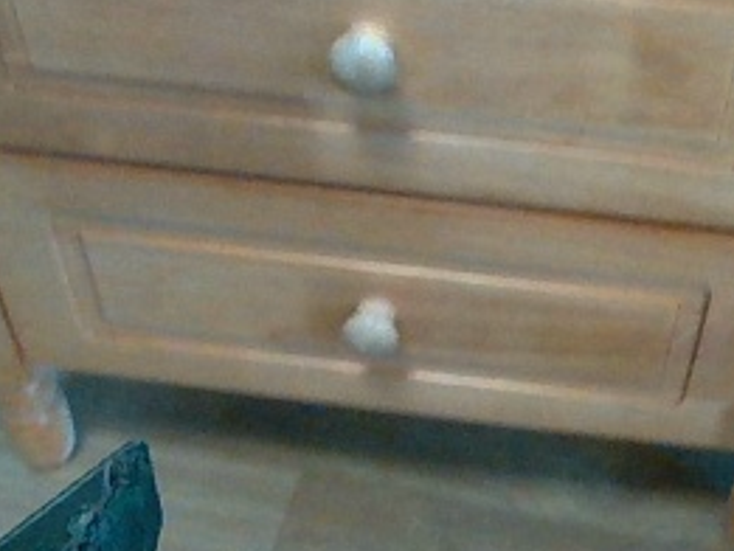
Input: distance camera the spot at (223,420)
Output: 69.0 cm
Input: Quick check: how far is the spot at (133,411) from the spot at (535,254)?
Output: 32.2 cm
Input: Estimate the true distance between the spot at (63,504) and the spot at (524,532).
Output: 55.9 cm
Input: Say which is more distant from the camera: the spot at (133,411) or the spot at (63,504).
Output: The spot at (133,411)
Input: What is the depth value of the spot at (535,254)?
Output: 47.1 cm
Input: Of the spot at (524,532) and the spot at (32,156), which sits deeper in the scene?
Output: The spot at (524,532)
